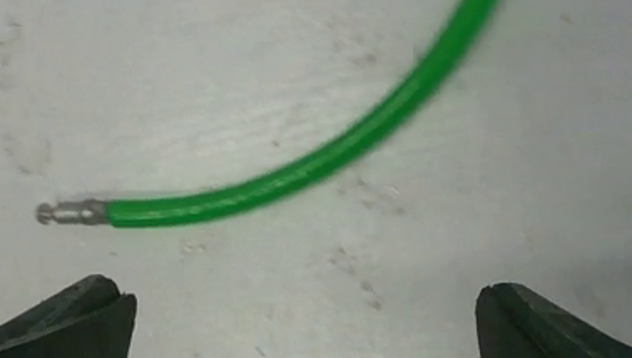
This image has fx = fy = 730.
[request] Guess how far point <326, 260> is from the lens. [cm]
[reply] Looks like 28.9 centimeters.
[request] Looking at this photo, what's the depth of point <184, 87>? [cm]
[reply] The camera is 30.2 centimeters from point <184, 87>.
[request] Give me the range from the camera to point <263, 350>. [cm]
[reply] Somewhere near 29.5 centimeters.
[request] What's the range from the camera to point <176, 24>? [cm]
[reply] Estimated at 30.3 centimeters.
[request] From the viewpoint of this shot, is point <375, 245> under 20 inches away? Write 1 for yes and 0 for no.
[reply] 1
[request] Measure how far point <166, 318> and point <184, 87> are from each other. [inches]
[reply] I get 3.8 inches.
